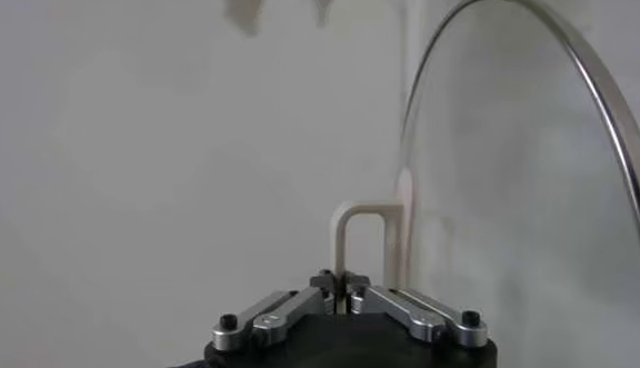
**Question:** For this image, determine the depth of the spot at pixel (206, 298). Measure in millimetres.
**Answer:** around 639mm

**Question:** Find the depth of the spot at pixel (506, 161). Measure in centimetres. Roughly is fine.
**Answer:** around 26cm

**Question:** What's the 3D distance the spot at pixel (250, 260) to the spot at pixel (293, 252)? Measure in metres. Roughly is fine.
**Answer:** around 0.08m

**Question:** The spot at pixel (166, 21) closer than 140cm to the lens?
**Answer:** yes

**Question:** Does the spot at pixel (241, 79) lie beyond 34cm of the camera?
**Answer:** yes

